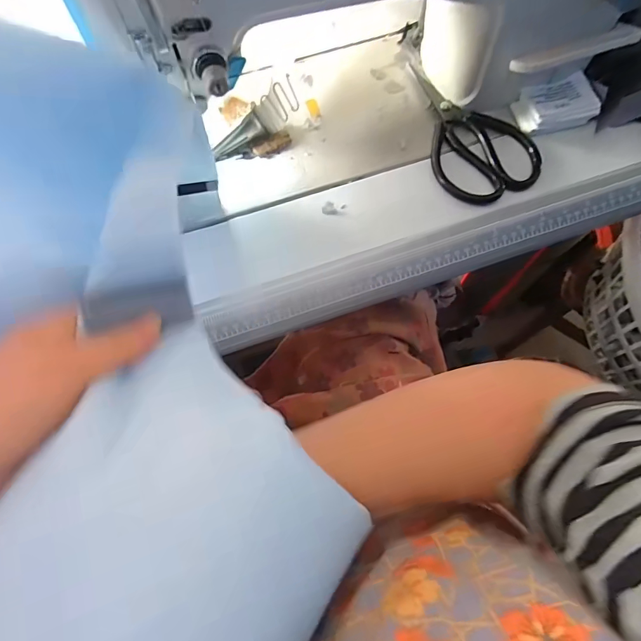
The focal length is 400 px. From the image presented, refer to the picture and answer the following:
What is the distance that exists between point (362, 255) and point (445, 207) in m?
0.098

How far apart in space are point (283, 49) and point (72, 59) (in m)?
0.302

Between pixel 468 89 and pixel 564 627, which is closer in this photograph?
pixel 564 627

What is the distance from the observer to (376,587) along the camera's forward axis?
0.203m

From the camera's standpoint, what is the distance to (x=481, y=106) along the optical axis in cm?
41.6

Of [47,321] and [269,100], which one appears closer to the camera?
[47,321]

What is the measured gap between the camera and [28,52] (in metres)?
0.218

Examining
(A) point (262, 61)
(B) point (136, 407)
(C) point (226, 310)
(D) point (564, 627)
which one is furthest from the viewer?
(A) point (262, 61)

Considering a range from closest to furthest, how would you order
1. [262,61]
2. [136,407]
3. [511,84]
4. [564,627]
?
[564,627] < [136,407] < [511,84] < [262,61]

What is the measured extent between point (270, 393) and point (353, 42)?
18.28 inches

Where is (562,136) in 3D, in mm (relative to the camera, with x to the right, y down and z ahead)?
(250, -190, 415)

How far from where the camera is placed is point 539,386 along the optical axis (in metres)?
0.249

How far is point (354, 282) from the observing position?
375 mm

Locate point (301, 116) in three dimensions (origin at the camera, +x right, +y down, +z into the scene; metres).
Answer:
(-0.021, -0.218, 0.430)

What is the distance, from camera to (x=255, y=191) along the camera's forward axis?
40.3 centimetres

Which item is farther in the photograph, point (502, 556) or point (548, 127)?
point (548, 127)

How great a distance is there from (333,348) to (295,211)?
0.190 metres

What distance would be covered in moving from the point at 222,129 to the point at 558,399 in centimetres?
38.8

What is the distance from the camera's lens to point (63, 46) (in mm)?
228

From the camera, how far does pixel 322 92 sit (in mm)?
444

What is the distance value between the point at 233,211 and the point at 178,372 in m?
0.231

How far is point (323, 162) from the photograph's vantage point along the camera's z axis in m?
0.411

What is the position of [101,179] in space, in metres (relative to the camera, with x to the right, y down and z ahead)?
(-0.125, -0.081, 0.230)
